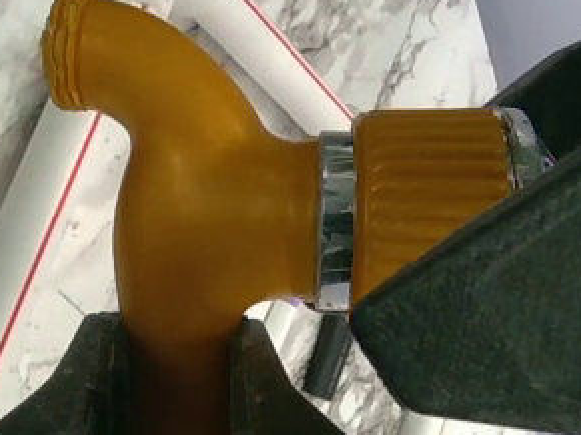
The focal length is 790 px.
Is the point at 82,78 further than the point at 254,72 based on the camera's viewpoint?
No

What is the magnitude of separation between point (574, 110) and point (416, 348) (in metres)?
0.100

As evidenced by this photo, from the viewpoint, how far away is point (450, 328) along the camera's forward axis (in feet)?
0.252

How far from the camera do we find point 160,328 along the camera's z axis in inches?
4.95

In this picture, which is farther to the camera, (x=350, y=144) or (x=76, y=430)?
(x=350, y=144)

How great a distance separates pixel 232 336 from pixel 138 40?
50 mm

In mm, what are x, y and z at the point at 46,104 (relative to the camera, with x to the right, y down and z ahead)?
(-92, -42, 288)

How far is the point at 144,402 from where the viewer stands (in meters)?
0.128

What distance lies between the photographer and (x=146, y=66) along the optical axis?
0.122 metres

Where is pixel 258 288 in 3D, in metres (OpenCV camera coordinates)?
(-0.005, 0.011, 0.125)

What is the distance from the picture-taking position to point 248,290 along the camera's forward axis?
125 mm

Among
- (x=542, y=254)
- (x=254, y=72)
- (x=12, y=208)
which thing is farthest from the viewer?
(x=254, y=72)

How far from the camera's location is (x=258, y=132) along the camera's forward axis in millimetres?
126

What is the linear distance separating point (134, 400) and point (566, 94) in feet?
0.345

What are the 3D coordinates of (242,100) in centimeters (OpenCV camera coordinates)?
(-0.8, -1.9, 12.8)

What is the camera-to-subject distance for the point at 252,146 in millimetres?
123

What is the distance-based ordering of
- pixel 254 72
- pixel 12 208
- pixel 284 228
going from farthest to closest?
pixel 254 72, pixel 12 208, pixel 284 228

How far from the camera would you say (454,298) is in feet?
0.252

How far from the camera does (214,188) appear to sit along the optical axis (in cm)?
12.1

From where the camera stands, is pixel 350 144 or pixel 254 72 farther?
pixel 254 72

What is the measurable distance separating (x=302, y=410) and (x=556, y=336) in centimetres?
3.3
